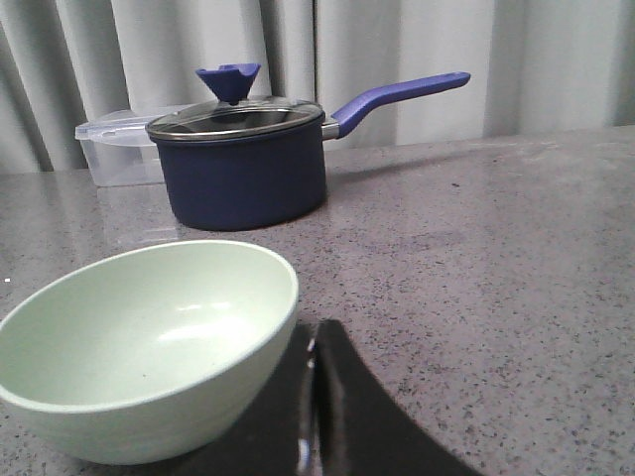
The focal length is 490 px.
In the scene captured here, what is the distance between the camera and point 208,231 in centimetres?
44.8

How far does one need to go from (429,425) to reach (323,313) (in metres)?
0.105

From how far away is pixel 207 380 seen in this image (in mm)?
173

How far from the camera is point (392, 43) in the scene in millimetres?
646

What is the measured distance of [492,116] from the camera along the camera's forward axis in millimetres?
670

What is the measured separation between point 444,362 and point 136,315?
0.565ft

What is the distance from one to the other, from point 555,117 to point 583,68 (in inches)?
2.67

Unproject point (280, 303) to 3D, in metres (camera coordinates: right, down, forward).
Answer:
(-0.017, 0.040, 0.251)

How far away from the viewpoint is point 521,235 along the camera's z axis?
14.99 inches

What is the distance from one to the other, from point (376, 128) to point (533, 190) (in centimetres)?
27.1

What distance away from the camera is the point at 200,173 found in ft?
1.383

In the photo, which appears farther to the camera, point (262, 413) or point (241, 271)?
point (241, 271)

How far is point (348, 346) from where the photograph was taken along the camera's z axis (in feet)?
0.326

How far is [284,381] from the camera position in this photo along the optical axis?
3.38 inches

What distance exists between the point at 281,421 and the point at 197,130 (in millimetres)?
372

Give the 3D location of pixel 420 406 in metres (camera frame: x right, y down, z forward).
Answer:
(0.049, 0.082, 0.225)

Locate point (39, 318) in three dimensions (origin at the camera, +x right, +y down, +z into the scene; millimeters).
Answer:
(-135, 45, 241)

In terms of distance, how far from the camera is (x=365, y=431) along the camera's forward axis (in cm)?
7.0

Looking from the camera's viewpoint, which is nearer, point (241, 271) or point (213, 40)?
point (241, 271)

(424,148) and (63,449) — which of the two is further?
(424,148)

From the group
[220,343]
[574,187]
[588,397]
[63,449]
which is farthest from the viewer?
[574,187]

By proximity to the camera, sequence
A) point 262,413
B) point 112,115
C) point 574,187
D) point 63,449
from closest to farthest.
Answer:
point 262,413, point 63,449, point 574,187, point 112,115

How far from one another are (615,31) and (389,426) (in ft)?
2.339
